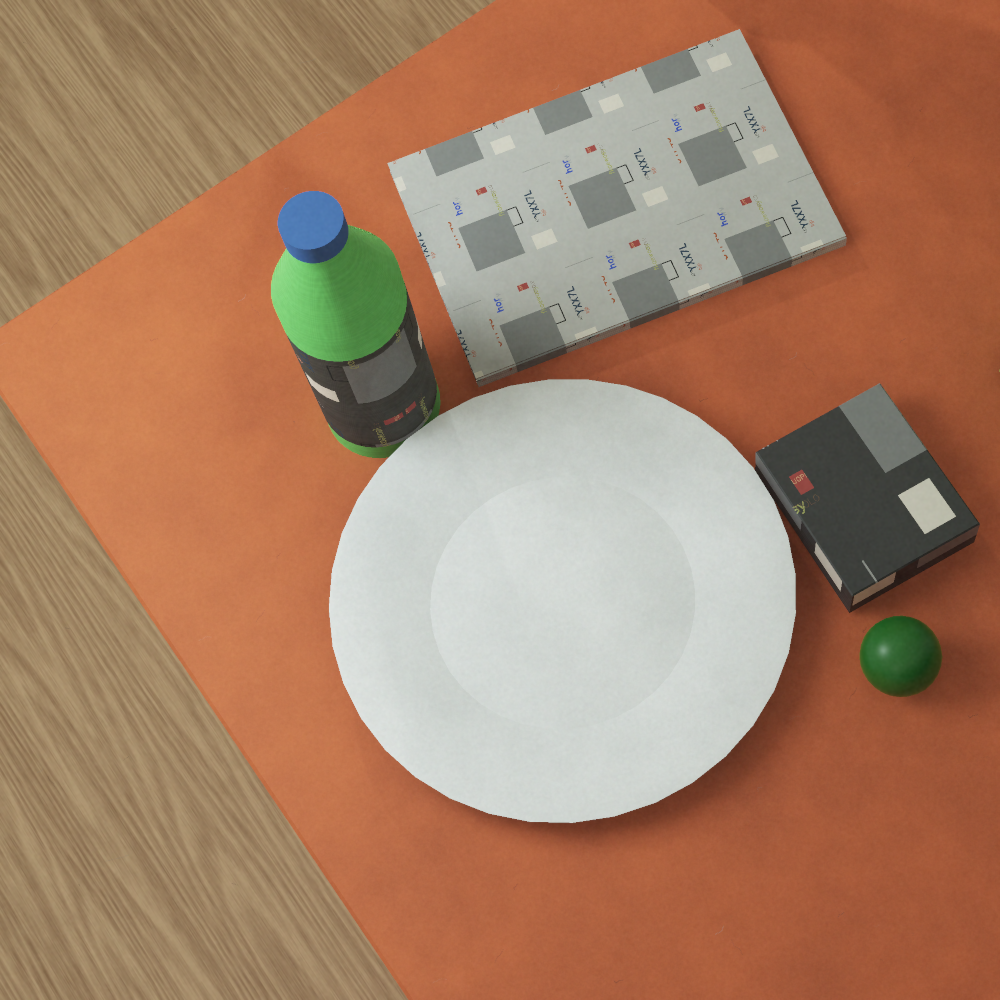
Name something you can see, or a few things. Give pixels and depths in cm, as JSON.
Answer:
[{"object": "book", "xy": [614, 206], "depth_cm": 108.7}, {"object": "plate", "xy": [562, 600], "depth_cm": 101.2}]

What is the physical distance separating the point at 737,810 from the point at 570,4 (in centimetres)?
48.5

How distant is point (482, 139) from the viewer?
1.11 metres

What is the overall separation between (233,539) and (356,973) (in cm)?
84.2

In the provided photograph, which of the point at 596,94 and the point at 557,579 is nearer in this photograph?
the point at 557,579

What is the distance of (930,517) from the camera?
3.222ft

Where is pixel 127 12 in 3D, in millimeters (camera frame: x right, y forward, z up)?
(-418, 2205, 547)

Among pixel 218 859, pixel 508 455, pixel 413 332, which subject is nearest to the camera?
pixel 413 332

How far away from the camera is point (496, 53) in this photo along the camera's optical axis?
3.752ft

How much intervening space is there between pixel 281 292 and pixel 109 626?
107.2 centimetres

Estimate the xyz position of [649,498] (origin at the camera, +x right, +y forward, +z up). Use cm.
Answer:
(7.8, 102.6, 0.1)

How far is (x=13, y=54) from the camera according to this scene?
220.1 cm

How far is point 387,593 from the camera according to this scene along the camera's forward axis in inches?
39.99

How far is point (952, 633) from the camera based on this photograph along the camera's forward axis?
987 millimetres

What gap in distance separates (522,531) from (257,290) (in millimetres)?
213

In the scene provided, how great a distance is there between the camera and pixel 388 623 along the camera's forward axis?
1.01 metres

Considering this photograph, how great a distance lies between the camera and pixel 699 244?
1.07 m

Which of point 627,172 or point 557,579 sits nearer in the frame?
point 557,579
